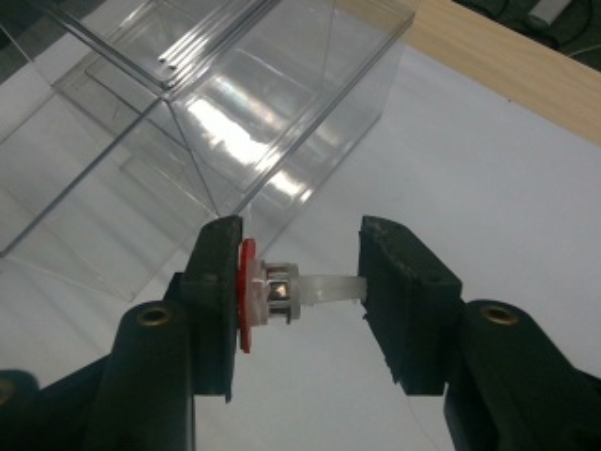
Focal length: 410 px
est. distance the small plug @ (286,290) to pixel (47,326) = 30 centimeters
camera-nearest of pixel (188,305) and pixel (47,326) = pixel (188,305)
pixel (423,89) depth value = 38 centimeters
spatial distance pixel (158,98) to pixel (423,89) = 32 centimeters
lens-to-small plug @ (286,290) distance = 9 centimeters
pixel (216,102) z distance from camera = 14 centimeters
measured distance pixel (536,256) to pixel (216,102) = 29 centimeters
